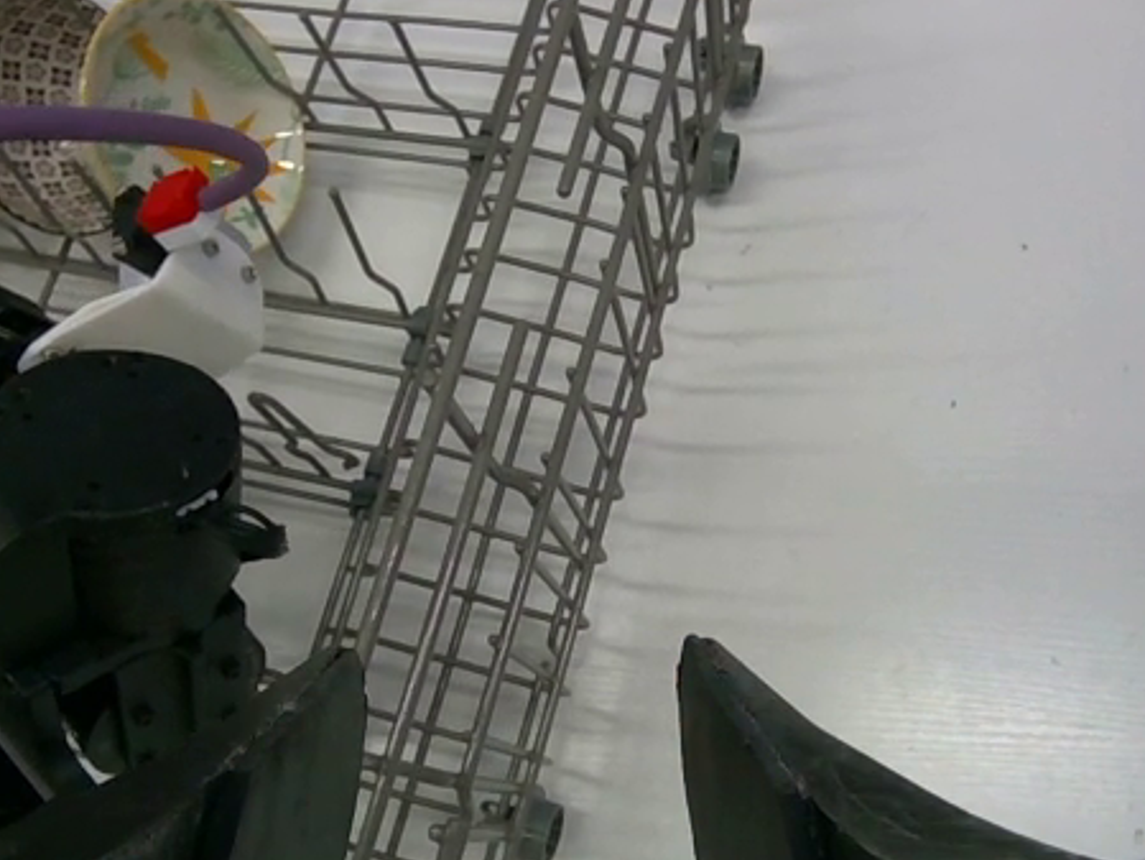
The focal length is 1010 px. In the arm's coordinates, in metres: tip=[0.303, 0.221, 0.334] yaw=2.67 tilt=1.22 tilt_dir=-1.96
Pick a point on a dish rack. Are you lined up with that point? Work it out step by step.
Dish rack: at (513, 159)
Spot straight below the gripper: (698, 812)
Gap right in the image: about -0.019 m
Gap up in the image: about 0.144 m
Image right, in the arm's axes = (cos(yaw), sin(yaw)) = (cos(2.67), sin(2.67)) = (-0.891, 0.454)
Image up, in the arm's axes = (-sin(yaw), cos(yaw)) = (-0.454, -0.891)
Move = gap right * image right + gap up * image up = -0.019 * (-0.891, 0.454) + 0.144 * (-0.454, -0.891) = (-0.048, -0.137) m
Target = tip + move = (0.303, 0.221) + (-0.048, -0.137) = (0.255, 0.084) m
Distance to move = sqrt((-0.048)^2 + (-0.137)^2) = 0.145 m
Lined up (within 0.02 m)? 0.145 >= 0.02, so no
